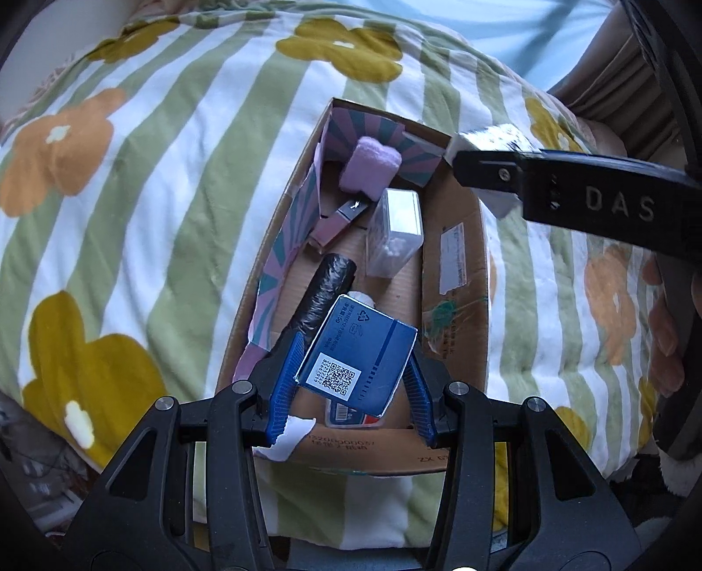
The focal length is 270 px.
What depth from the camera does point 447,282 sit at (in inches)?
9.33

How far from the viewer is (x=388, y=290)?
0.28 meters

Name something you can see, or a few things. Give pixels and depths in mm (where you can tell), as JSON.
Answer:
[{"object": "clear plastic case", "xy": [395, 231]}, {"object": "pink stick", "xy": [336, 222], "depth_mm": 274}, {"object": "lilac sponge", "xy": [371, 169], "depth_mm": 268}, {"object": "black roll", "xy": [323, 294], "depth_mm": 239}, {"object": "blue carton", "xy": [358, 354], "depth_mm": 99}, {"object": "open cardboard box", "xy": [456, 246], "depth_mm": 238}]

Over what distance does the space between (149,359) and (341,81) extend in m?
0.45

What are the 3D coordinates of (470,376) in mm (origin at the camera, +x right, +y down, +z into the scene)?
(89, 79, 176)

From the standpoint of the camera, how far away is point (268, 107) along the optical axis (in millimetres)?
315

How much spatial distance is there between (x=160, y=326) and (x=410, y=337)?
22.9cm

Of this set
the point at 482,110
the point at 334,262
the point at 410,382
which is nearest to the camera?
the point at 410,382

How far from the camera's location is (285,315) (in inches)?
9.62

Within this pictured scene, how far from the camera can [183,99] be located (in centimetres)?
28.1

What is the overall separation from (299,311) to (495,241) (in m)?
0.29

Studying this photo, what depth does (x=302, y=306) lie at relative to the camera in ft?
0.77

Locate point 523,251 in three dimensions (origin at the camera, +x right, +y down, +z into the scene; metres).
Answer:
(0.268, -0.028, 0.360)

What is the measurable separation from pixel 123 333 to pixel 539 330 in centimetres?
51.1

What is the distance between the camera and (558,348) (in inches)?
12.36

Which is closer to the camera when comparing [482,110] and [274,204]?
[274,204]

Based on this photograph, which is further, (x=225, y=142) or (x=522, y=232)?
(x=522, y=232)

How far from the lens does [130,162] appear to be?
22.4 centimetres
